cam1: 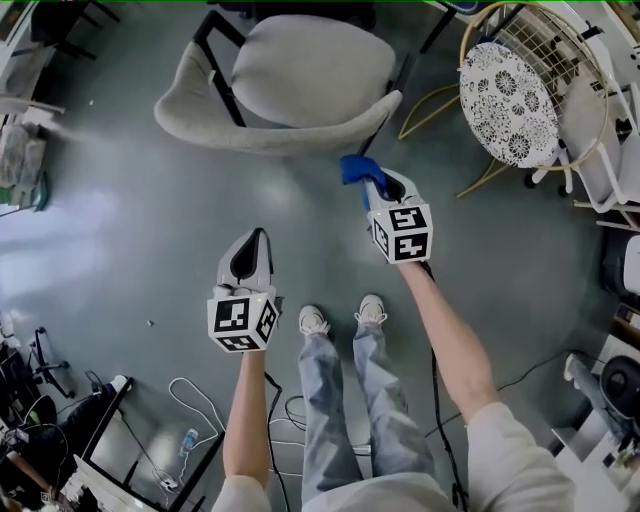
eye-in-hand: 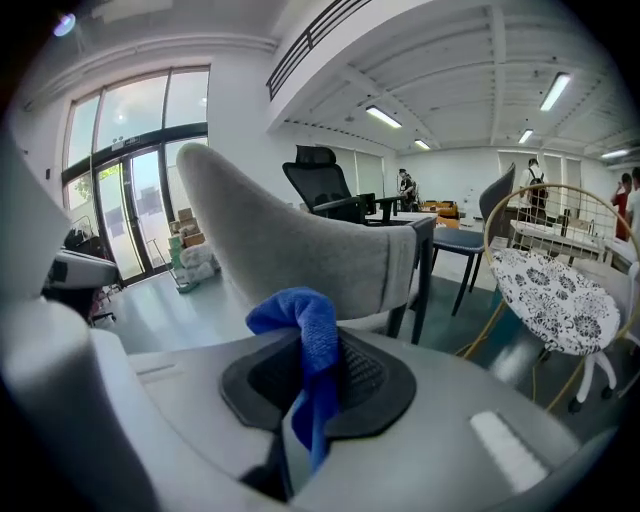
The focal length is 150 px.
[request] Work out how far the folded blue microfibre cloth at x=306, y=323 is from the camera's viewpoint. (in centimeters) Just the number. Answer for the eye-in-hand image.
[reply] 8
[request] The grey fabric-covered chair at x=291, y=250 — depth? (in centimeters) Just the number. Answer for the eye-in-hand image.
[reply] 15
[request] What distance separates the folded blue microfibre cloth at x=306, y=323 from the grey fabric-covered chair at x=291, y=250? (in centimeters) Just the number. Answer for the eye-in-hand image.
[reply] 8
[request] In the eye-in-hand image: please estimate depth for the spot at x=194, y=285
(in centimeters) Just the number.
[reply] 150
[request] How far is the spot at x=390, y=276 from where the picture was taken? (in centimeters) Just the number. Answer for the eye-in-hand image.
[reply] 17
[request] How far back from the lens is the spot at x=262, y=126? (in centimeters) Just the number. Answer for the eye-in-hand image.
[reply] 244
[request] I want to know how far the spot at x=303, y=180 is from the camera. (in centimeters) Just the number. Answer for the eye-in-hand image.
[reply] 92
